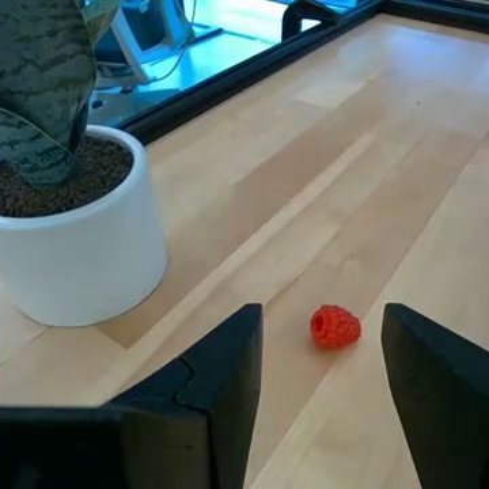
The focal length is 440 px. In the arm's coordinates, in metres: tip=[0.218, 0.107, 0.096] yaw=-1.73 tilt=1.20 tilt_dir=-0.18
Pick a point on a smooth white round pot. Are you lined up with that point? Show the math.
Smooth white round pot: pixel (68, 238)
Going straight down, the gripper lands: below the image
Gap right in the image ~ -0.103 m
Gap up in the image ~ 0.085 m
Image right, in the arm's axes = (cos(yaw), sin(yaw)) = (cos(-1.73), sin(-1.73)) = (-0.159, -0.987)
Image up, in the arm's axes = (-sin(yaw), cos(yaw)) = (0.987, -0.159)
Move = gap right * image right + gap up * image up = -0.103 * (-0.159, -0.987) + 0.085 * (0.987, -0.159) = (0.100, 0.088) m
New position = tip + move = (0.218, 0.107) + (0.100, 0.088) = (0.318, 0.195) m
Length of the move = sqrt(0.100**2 + 0.088**2) = 0.133 m
Lined up (within 0.02 m)? 0.133 >= 0.02, so no
